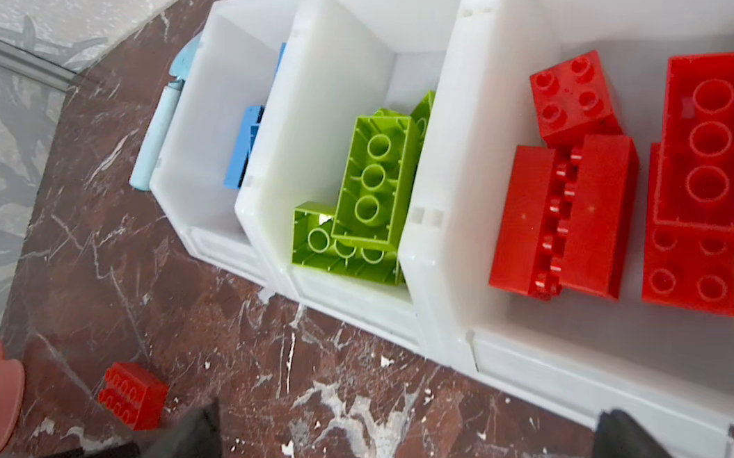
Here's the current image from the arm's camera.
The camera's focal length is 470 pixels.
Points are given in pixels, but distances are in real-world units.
Distance (the point at 8,276, the point at 129,53) - 38.4 centimeters
Distance (the point at 107,208, the point at 228,344) - 29.7 centimeters
Distance (the point at 616,56, the point at 474,295) - 13.8 centimeters
lens-to-point at 616,56 distance - 22.5 centimeters
closest between the point at 474,295 and the point at 107,208 - The point at 474,295
the point at 129,53 camera distance - 65.3 centimeters
closest between the point at 672,278 and the point at 8,276 - The point at 672,278
